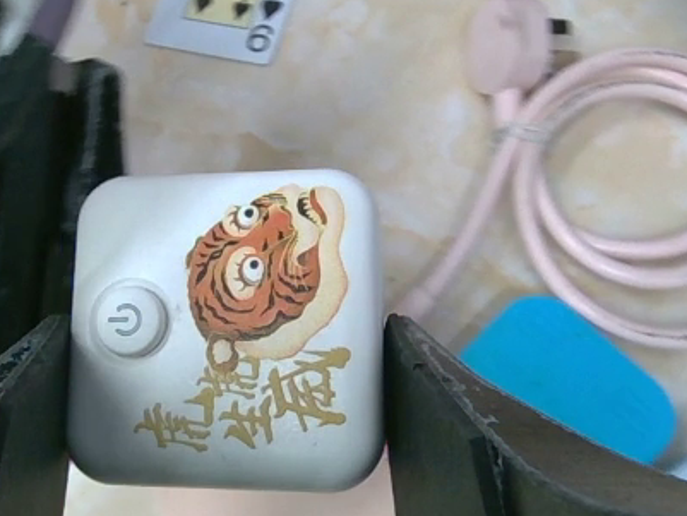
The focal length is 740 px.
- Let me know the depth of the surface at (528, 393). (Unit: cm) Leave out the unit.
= 25.5
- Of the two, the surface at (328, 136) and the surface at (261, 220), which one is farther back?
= surface at (328, 136)
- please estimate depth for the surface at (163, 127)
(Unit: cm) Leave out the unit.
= 31.6
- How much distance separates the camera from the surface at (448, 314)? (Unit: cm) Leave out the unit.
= 28.1
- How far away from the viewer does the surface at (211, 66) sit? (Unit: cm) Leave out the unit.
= 32.2
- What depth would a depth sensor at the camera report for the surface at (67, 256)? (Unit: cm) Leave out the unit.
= 17.5
